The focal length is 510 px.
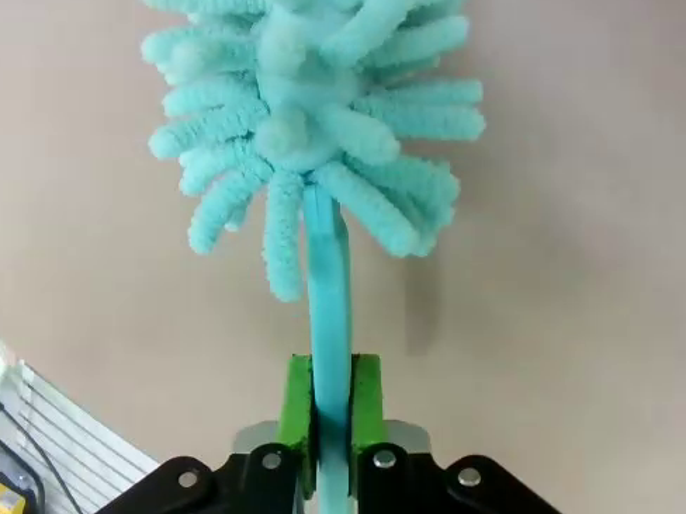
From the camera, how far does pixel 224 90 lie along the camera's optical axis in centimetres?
9.8

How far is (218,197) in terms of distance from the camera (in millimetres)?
105

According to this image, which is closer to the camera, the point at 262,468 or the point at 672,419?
the point at 262,468

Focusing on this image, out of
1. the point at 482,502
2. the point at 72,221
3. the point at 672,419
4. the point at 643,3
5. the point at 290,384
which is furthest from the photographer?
the point at 72,221

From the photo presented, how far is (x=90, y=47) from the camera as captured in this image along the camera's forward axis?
0.777ft

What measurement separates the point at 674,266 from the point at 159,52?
0.758 ft

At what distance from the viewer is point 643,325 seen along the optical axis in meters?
0.218

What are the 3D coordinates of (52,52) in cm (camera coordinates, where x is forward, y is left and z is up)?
(24.2, 16.5, 11.8)

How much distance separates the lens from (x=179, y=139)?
105 millimetres

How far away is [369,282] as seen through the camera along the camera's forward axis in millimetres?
241

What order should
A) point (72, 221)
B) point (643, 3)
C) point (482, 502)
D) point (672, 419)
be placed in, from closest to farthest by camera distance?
point (482, 502) < point (643, 3) < point (672, 419) < point (72, 221)

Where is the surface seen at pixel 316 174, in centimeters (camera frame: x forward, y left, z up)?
(9.6, 0.5, 1.6)

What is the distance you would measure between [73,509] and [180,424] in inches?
17.05

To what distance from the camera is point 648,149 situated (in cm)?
19.8

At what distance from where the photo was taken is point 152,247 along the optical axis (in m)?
0.260

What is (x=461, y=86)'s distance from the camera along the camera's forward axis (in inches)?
4.00

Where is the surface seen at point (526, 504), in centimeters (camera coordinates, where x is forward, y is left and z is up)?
(8.8, -3.7, -4.9)

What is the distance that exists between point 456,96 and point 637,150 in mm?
147

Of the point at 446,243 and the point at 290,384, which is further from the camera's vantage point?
the point at 446,243

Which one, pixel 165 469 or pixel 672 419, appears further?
pixel 672 419

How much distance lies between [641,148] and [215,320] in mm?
228

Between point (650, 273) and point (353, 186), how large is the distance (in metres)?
0.187
